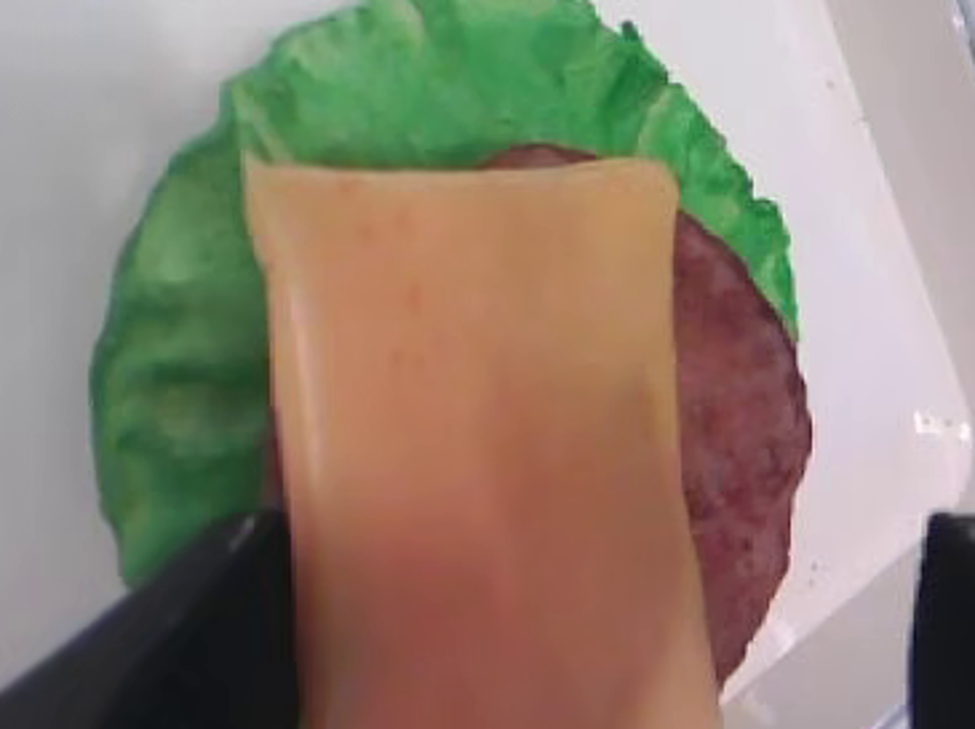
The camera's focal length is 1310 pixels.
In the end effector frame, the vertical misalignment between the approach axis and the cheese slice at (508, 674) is 20 millimetres down.
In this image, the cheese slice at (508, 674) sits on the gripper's left.
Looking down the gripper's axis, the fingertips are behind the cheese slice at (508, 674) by 9 millimetres.
